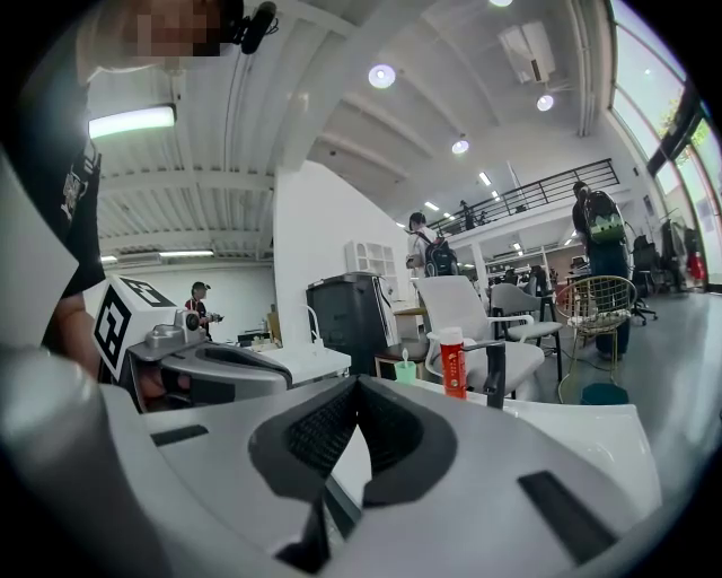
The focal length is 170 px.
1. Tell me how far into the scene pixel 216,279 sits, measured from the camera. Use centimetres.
337.5
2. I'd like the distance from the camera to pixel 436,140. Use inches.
162.5
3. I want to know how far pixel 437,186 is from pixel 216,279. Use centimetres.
719.9
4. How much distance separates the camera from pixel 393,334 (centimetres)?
152.6
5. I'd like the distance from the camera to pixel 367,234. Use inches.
128.5
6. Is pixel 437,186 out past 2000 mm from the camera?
yes
